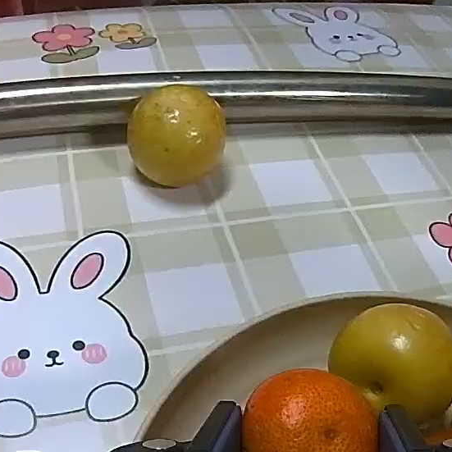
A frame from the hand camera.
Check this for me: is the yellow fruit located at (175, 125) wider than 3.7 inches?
No.
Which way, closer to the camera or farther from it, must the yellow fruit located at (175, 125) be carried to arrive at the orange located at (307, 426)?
closer
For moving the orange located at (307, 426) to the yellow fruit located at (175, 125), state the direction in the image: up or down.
up
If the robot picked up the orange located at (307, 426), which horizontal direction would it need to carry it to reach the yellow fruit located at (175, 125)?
left
